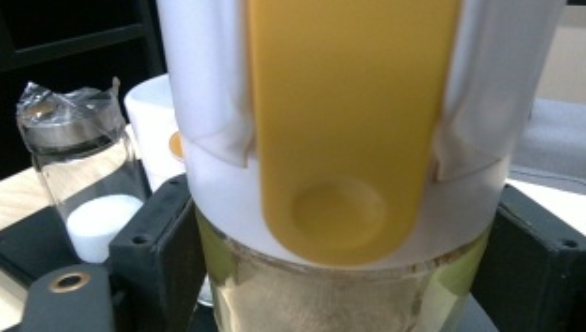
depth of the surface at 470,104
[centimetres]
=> about 4.2 centimetres
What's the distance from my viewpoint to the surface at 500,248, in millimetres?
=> about 78 millimetres
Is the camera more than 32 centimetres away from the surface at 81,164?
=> no
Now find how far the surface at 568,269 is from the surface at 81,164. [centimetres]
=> about 24.4 centimetres
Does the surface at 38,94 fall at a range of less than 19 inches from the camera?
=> yes
